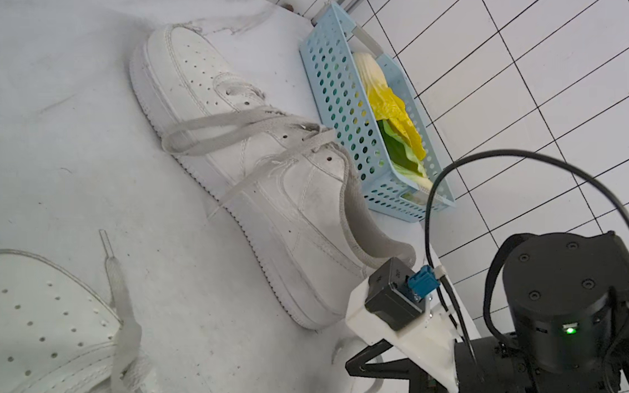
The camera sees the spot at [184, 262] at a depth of 292 mm.
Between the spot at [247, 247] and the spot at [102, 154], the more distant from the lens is the spot at [247, 247].
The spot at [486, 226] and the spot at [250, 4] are 498 mm apart.
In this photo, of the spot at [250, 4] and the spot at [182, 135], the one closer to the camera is the spot at [182, 135].
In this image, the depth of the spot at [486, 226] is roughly 643 mm.
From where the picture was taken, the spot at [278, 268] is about 321 mm away.
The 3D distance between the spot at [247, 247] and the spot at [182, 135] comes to 99 mm.
